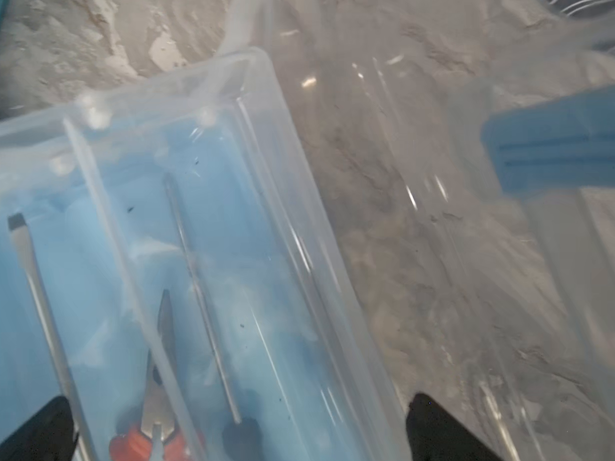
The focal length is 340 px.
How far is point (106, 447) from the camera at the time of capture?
17.7cm

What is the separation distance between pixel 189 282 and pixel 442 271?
18.8 cm

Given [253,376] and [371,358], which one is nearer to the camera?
[253,376]

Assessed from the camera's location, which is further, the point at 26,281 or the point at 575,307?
the point at 575,307

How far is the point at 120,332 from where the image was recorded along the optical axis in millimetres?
186

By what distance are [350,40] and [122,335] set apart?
260 mm

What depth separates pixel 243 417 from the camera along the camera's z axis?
21.0 cm

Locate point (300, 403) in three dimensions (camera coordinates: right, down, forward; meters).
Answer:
(-0.007, 0.106, 0.225)

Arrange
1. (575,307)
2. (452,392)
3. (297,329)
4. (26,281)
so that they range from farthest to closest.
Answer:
1. (575,307)
2. (452,392)
3. (297,329)
4. (26,281)

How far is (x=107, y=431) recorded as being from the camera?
0.18 m

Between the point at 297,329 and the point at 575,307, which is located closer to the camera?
the point at 297,329

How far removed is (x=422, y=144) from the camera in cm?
28.6

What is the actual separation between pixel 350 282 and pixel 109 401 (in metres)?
0.17

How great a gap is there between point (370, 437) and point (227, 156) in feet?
0.67

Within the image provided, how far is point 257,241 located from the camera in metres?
0.23

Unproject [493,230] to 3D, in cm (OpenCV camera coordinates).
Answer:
(14.3, 0.0, 30.1)

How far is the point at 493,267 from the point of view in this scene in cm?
29.6

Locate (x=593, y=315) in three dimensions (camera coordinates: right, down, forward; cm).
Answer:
(22.7, 6.5, 32.6)

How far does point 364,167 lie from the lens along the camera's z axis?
0.864 feet

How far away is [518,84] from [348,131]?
175 millimetres

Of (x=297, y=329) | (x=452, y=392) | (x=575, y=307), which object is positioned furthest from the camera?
(x=575, y=307)

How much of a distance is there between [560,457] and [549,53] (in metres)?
0.32

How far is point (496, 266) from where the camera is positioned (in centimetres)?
29.7
